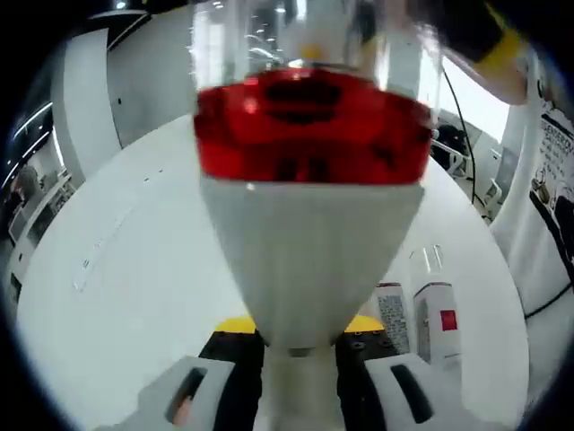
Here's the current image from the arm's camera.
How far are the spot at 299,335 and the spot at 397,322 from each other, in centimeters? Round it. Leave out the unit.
7
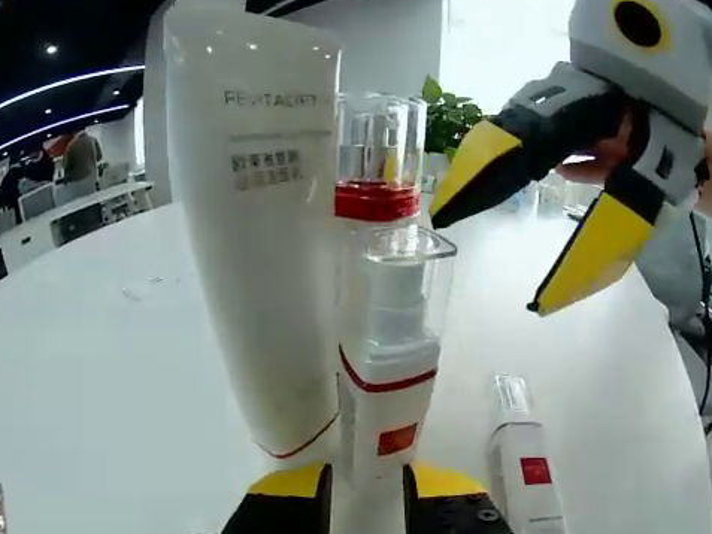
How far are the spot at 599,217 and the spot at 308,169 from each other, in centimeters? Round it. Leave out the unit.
9
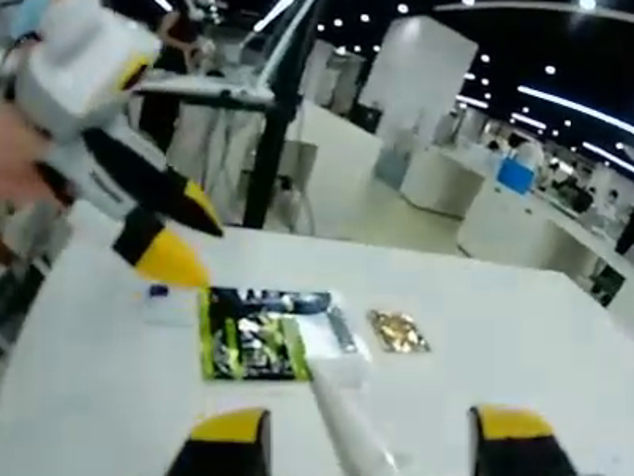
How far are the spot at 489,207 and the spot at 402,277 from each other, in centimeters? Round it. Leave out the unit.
239
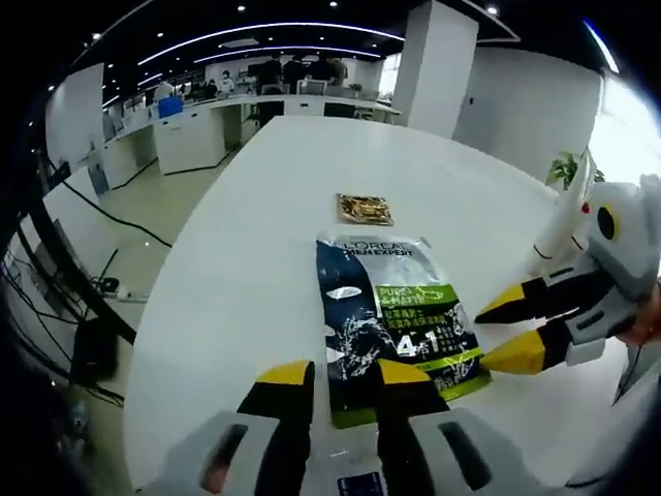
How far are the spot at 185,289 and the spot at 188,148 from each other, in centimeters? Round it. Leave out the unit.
242
